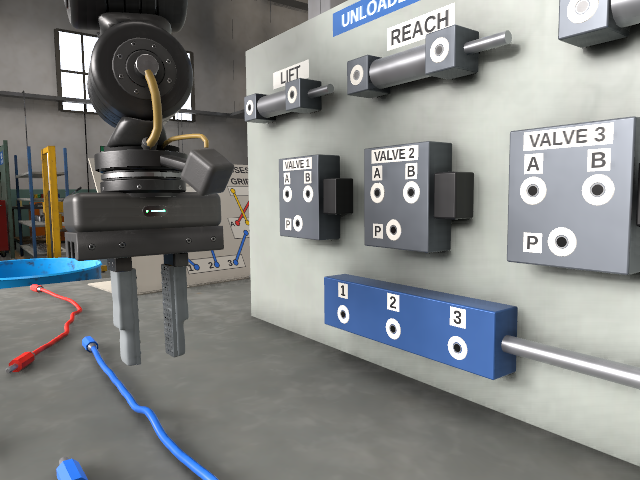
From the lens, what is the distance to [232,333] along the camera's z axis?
2.206 feet

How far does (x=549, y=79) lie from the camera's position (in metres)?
0.369

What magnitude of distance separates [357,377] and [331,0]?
1101.2 cm

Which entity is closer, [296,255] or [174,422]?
[174,422]

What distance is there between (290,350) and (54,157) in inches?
258.74

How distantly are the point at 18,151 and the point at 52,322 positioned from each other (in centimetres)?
1217.5

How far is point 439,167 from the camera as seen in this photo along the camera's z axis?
0.434 m

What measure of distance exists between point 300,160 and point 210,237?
0.211 meters

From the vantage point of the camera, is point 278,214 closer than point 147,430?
No

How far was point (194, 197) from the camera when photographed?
0.392 m

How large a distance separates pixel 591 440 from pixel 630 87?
25.0cm

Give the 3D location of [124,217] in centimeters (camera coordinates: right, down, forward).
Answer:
(-14.2, -1.6, 36.0)

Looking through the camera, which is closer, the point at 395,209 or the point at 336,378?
the point at 395,209

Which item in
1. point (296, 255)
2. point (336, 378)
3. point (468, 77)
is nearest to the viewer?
point (468, 77)

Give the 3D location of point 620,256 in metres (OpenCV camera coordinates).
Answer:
(0.187, 0.010, 0.308)

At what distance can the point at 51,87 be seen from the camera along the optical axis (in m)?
11.257

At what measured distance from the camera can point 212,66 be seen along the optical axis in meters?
13.527

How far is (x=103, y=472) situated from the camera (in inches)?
13.22

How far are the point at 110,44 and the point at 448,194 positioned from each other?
0.283 meters

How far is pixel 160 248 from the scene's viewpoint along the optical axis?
0.377 m

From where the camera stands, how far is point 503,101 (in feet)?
1.315

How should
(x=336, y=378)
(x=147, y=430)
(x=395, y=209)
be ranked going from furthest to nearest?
(x=336, y=378), (x=395, y=209), (x=147, y=430)

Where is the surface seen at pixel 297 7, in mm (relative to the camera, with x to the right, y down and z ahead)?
(-673, -6951, 14771)
